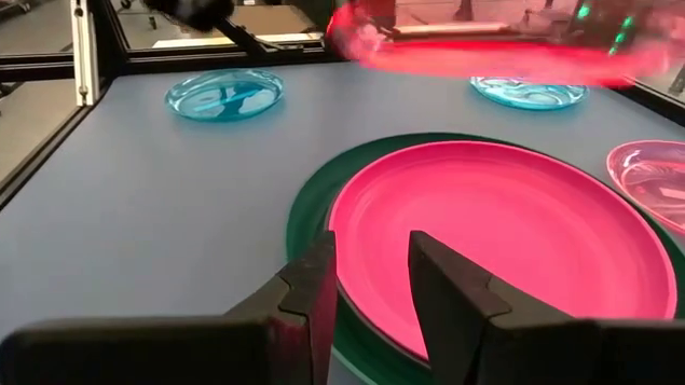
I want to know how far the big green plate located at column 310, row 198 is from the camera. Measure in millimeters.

254

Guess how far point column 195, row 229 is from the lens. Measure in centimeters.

27.9

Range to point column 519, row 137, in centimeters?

38.7

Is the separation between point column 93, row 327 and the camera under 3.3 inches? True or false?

true

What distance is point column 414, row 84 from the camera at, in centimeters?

50.1

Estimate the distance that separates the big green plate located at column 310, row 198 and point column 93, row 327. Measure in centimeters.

21.9

